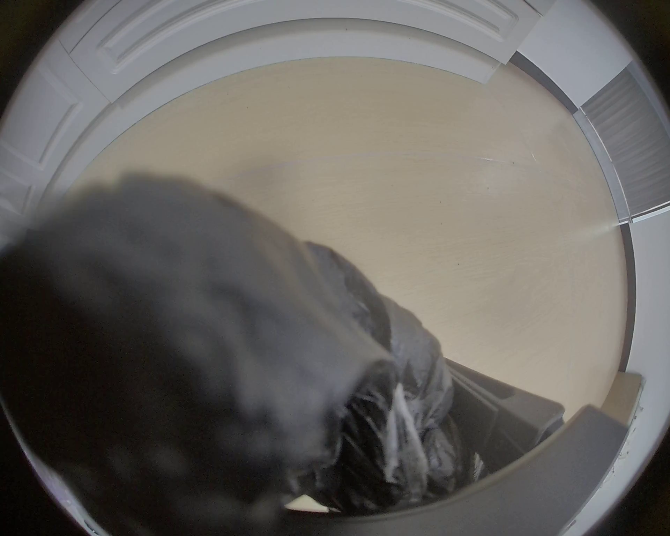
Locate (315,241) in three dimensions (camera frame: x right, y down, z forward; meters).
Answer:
(-0.018, -0.025, 0.166)

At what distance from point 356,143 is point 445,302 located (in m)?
0.20

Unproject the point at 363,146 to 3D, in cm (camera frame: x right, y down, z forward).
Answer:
(3.2, -13.9, 18.2)

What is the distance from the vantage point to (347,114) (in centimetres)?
18.8

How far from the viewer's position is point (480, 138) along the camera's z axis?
0.655ft

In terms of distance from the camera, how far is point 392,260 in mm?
168

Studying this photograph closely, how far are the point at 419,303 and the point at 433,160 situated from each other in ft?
0.56

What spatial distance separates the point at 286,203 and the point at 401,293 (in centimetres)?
14.2

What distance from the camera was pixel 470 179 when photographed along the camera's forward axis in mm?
186

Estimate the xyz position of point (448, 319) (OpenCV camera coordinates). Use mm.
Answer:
(117, 52, 163)

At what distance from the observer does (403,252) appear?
0.555 feet

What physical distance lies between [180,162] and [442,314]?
362 millimetres

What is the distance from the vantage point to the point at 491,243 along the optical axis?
177 millimetres

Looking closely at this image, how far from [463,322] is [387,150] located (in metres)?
0.21

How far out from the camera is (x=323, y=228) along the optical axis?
6.62 inches

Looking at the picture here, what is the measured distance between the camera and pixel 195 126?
17.8 centimetres

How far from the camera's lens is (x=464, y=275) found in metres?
0.17

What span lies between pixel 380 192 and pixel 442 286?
0.378 ft
